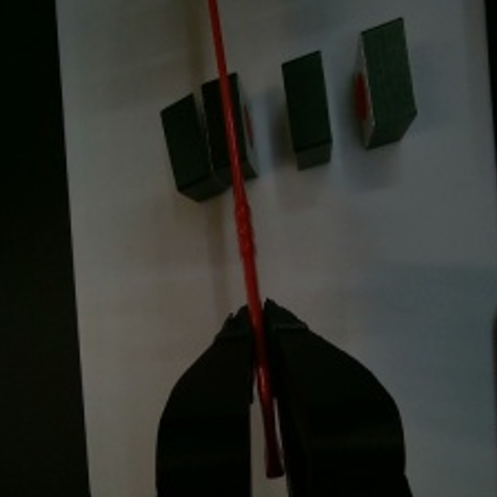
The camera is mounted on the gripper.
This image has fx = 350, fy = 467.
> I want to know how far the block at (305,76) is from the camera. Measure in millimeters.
167 millimeters
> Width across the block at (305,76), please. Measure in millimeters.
18 millimeters
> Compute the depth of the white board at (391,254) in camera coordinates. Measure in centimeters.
19.0 centimeters
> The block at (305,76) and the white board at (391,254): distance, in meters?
0.085 meters
